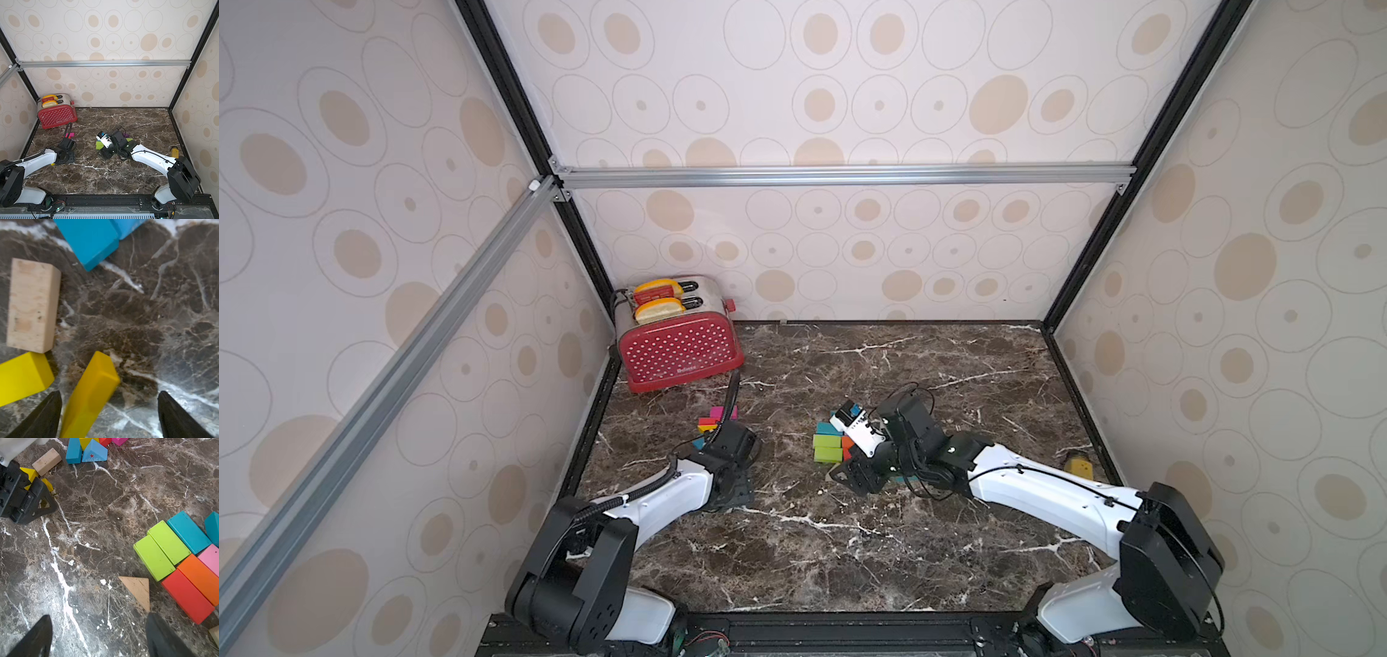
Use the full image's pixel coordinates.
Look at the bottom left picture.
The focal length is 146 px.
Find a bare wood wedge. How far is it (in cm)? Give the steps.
Location: (138, 592)
Endpoints: (133, 595), (149, 582)
Span in the image = √((149 − 133)² + (595 − 582)²) = 21 px
Real span ≈ 2.6 cm
Depth = focal length × real span / span in the image = 146 × 2.6 / 21 = 18.1 cm
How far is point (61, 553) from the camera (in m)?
0.259
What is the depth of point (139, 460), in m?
0.289
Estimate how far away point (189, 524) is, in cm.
21.8
